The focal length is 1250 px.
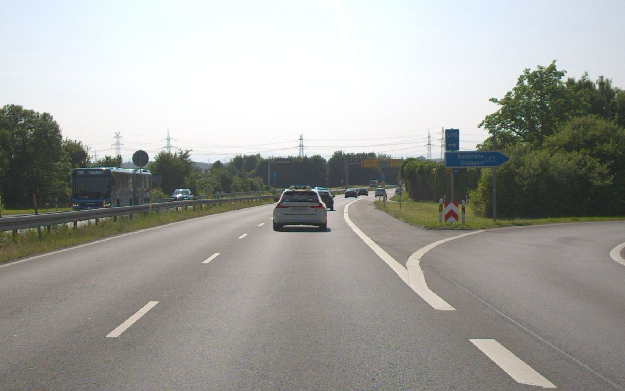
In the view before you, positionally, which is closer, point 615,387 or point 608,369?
point 615,387

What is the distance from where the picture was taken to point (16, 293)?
17.6m

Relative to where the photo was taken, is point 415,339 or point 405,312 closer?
point 415,339

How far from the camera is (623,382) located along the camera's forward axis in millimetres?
9834

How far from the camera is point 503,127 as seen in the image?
7727 cm

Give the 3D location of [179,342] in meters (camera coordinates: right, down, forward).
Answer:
(-1.28, 1.41, 12.05)

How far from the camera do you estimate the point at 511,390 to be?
9.51m

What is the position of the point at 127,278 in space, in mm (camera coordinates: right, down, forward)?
(-2965, 1325, 20036)

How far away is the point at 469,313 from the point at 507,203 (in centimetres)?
5058

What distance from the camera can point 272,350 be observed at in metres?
11.6

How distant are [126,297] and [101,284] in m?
2.19

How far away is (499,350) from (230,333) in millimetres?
2909

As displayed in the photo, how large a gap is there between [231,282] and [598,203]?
4596 cm

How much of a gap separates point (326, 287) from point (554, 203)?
46.1 metres

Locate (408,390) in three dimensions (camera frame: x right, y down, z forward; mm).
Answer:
(721, 1459, 9450)

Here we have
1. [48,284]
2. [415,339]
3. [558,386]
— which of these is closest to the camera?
[558,386]

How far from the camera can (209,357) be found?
11.0 meters

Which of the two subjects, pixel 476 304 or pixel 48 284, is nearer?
pixel 476 304

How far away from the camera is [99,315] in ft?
47.9

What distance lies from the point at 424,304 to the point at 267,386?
692cm

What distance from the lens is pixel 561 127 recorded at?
73.4m

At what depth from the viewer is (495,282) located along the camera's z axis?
797 inches

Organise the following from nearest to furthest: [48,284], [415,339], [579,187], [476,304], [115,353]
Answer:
[115,353] < [415,339] < [476,304] < [48,284] < [579,187]
